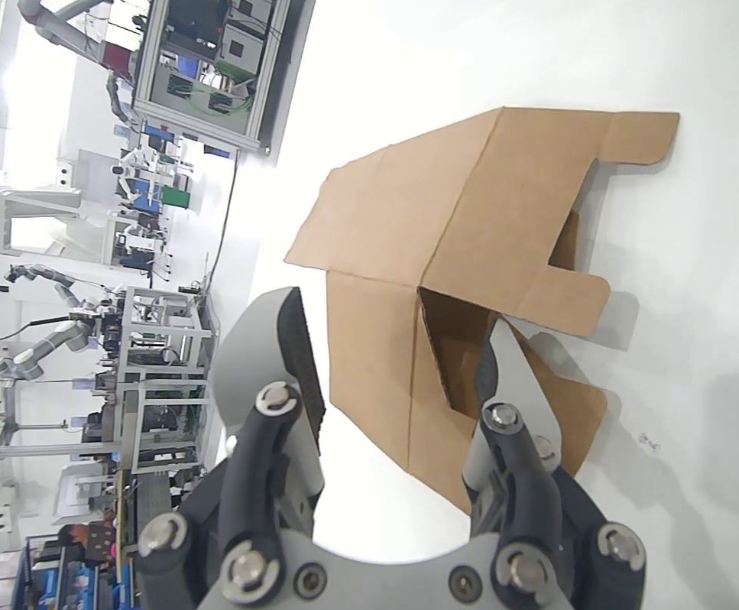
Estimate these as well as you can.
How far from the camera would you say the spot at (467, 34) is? Roughly 0.7 feet.
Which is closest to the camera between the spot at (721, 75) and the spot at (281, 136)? The spot at (721, 75), it seems.
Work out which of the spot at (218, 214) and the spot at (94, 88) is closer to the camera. The spot at (218, 214), I think.
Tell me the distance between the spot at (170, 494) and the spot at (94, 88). Around 22.0 feet.
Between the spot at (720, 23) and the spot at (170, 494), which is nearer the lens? The spot at (720, 23) is nearer the lens.
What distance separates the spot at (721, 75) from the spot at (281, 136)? ~9.5 feet
